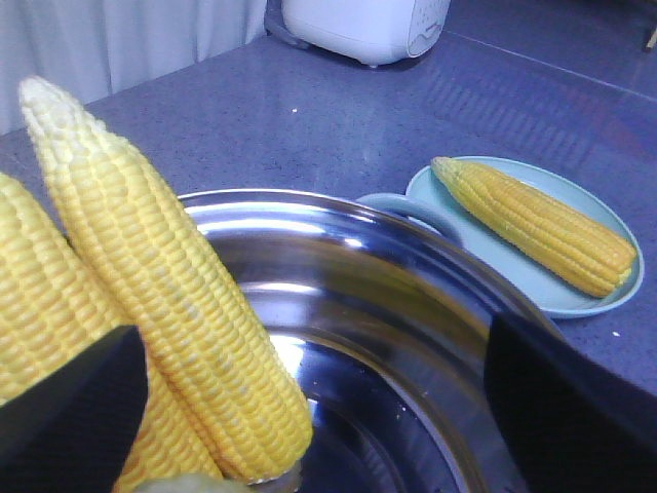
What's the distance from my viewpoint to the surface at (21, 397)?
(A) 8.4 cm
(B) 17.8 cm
(A)

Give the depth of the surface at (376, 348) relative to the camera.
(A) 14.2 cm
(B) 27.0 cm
(B)

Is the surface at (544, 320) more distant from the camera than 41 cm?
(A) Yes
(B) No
(B)

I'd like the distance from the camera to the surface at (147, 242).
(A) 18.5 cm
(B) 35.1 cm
(A)

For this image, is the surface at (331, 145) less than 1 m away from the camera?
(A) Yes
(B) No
(A)

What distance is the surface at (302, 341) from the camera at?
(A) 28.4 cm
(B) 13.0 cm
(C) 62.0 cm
(A)

